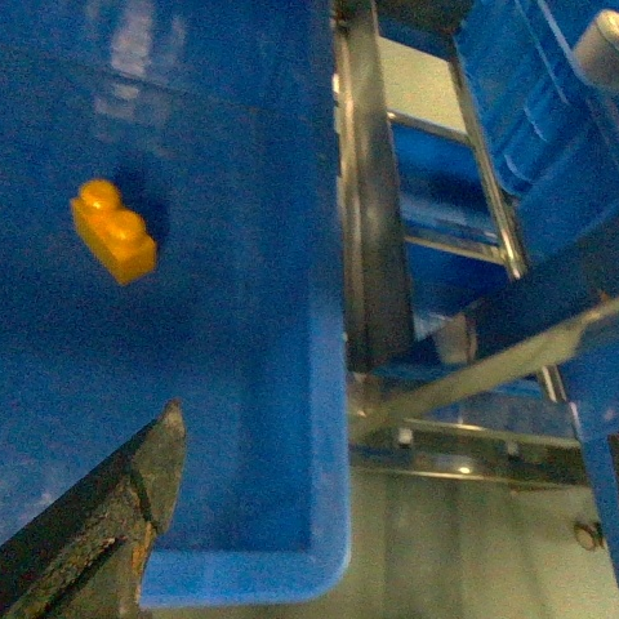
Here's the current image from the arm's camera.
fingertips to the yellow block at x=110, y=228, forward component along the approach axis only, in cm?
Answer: around 27 cm
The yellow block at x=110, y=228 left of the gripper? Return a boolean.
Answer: true
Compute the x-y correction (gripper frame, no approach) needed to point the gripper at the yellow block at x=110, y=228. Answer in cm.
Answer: left: 17 cm, then down: 6 cm
